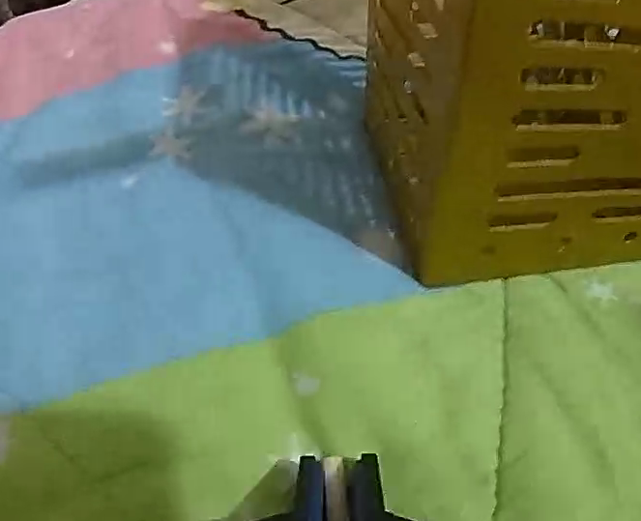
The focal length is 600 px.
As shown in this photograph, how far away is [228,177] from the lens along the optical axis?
0.17 metres

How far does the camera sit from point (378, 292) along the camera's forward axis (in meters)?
0.15

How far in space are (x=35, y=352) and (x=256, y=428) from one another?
6.1 cm

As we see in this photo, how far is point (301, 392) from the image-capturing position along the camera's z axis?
0.433ft

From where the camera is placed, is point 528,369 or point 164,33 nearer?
point 528,369

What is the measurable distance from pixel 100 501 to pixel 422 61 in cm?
11.9

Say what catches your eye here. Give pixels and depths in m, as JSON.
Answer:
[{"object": "cartoon-print quilt", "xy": [47, 313], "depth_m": 0.145}]

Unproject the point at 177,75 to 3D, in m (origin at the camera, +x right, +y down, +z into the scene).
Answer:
(-0.050, -0.066, 0.202)

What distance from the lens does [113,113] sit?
191 mm

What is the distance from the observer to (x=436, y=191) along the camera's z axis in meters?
0.13

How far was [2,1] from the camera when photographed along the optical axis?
43.78 inches

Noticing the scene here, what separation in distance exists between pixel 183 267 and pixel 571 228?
10.1 cm

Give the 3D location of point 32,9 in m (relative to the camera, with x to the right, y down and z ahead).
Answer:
(-0.626, -0.566, 1.122)

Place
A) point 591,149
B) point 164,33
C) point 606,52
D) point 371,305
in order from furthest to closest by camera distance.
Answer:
point 164,33 → point 371,305 → point 591,149 → point 606,52

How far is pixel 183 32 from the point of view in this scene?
218 mm

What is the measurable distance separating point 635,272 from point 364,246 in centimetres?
7.8

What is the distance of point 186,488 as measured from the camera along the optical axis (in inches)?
4.67

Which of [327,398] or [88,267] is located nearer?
[327,398]
